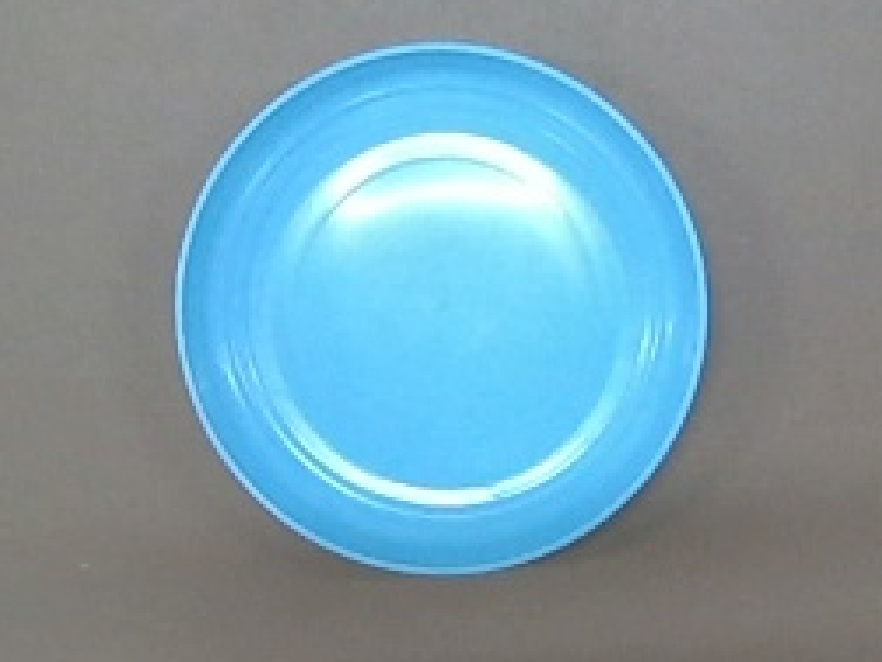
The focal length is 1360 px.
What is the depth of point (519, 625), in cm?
54.3
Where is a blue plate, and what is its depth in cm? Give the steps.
Position in the image: (446, 313)
Endpoints: (176, 309), (708, 309)
Size in pixels = 708 - 176 = 532 px
True size ~ 19.9 cm
Depth = focal length * true size / size in pixels = 1360 * 19.9 / 532 = 50.9 cm
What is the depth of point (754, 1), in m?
0.512
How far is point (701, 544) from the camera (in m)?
0.538
